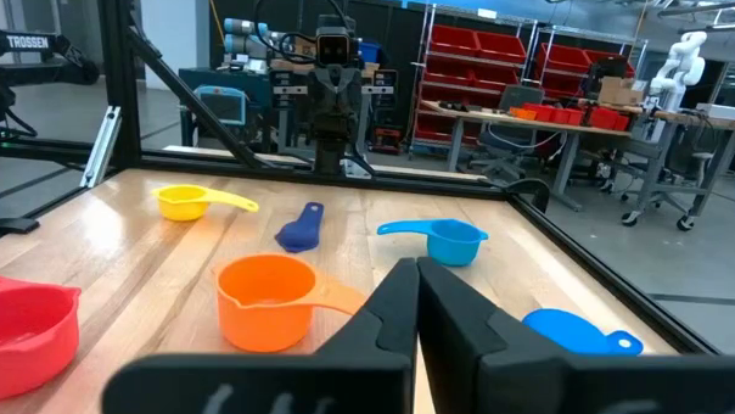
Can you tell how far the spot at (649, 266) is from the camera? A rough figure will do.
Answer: around 100 inches
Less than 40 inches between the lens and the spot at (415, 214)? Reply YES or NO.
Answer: YES
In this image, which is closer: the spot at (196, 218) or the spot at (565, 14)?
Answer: the spot at (196, 218)
